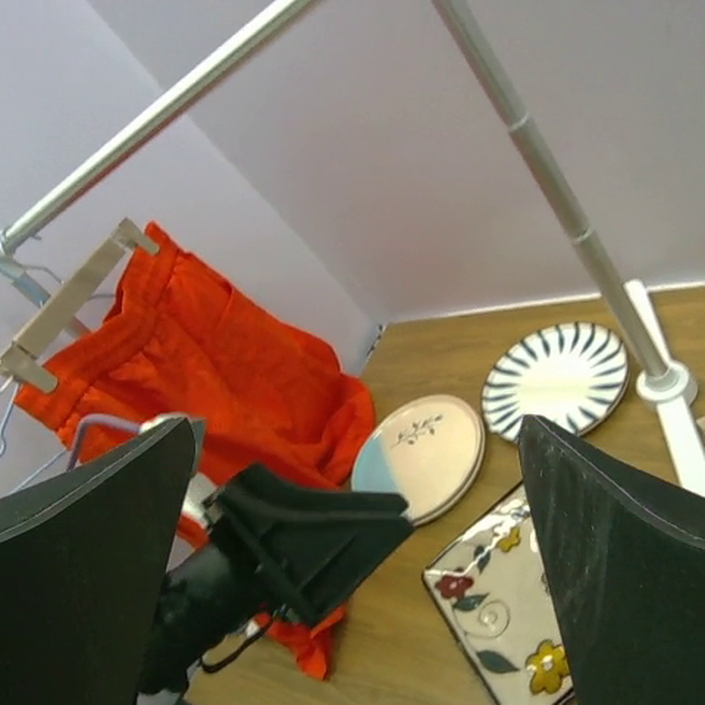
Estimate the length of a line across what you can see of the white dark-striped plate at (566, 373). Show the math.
Real size ≈ 19.7 cm
Edges: (483, 388), (628, 372)
Apparent size = √((628 − 483)² + (388 − 372)²) = 146 px
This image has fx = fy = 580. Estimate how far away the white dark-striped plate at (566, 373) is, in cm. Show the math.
Distance = focal length × real size / apparent size = 580 × 19.7 / 146 = 78.3 cm
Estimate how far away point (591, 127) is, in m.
0.656
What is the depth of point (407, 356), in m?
1.022
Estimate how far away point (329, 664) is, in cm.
68.9
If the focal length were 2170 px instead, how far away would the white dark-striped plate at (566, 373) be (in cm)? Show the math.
Distance = focal length × real size / apparent size = 2170 × 19.7 / 146 = 292.8 cm
